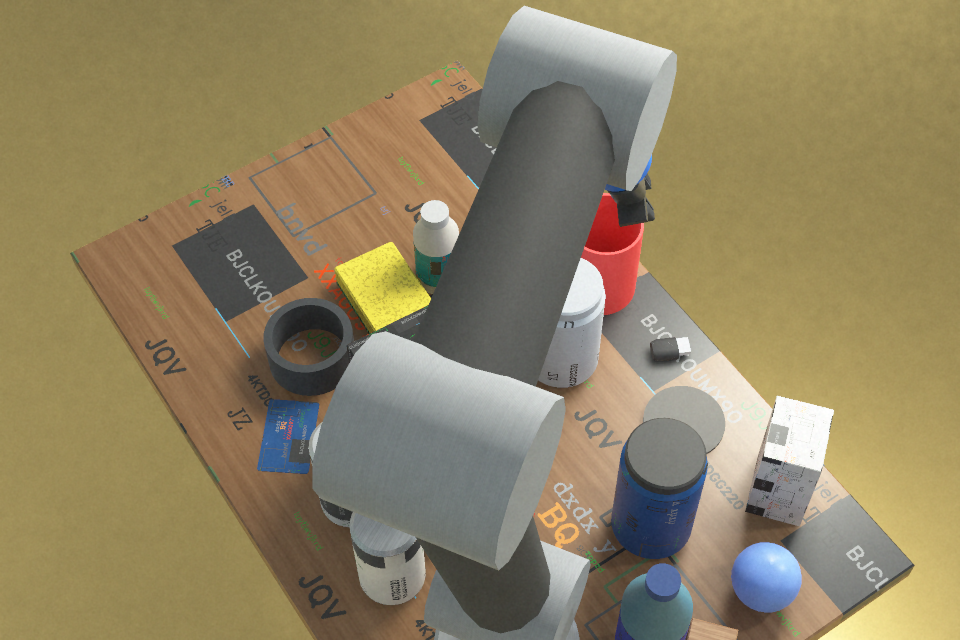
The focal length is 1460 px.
<question>please estimate depth for the spot at 715,330
[feet] Round it. Reply in plain English.</question>
<answer>From the viewpoint of this photo, the spot at 715,330 is 9 ft away.</answer>
<question>Estimate the true distance between the bottle at 433,243 and the spot at 715,330. [feet] Round it. Reply in plain English.</question>
<answer>The Euclidean distance from the bottle at 433,243 to the spot at 715,330 measures 4 ft.</answer>
<question>What's the distance to the bottle at 433,243 from the camera position in feet? Round it. Reply in plain English.</question>
<answer>Looking through the camera, the bottle at 433,243 is about 5 ft away.</answer>
<question>What's the 3D distance the ball at 766,577 to the spot at 462,517 in feet? Round it. Reply in plain English.</question>
<answer>The actual distance between the ball at 766,577 and the spot at 462,517 is close to 2 ft.</answer>
